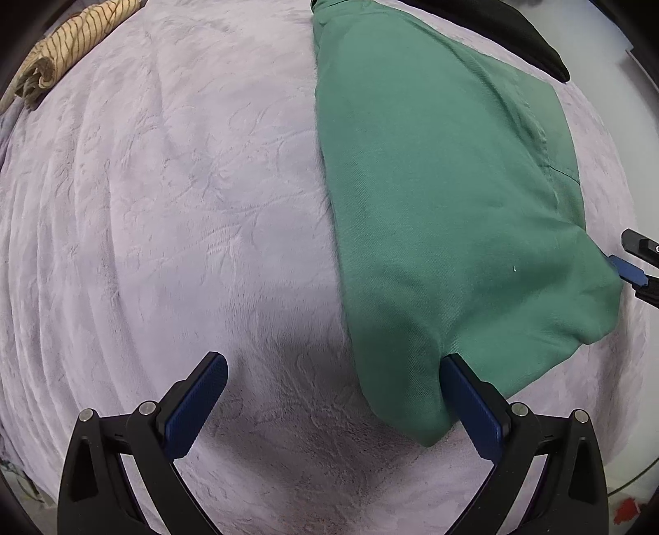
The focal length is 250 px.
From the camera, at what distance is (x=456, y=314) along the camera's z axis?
122 millimetres

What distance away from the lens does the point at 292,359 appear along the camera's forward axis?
0.13m

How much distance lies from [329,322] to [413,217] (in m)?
0.07

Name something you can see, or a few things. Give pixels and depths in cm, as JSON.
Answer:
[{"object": "fuzzy lilac blanket", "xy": [164, 205], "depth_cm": 14.6}]

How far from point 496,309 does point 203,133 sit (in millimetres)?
239

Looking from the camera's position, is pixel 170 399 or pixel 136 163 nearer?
pixel 170 399

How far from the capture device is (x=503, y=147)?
0.462ft

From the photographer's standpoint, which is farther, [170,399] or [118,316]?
[118,316]

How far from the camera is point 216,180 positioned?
0.481 ft

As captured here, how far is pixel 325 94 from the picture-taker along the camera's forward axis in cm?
13.8

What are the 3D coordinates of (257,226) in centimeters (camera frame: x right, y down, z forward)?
(-4.2, -3.1, 13.9)

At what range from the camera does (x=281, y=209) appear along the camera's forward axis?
14.0cm

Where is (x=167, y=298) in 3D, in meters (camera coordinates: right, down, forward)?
(-0.105, 0.011, 0.140)

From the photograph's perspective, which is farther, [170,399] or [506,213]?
[506,213]

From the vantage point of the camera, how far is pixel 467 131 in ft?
0.45

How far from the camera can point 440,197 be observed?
129mm

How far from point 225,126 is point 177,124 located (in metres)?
0.05

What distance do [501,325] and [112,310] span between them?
26.3 centimetres
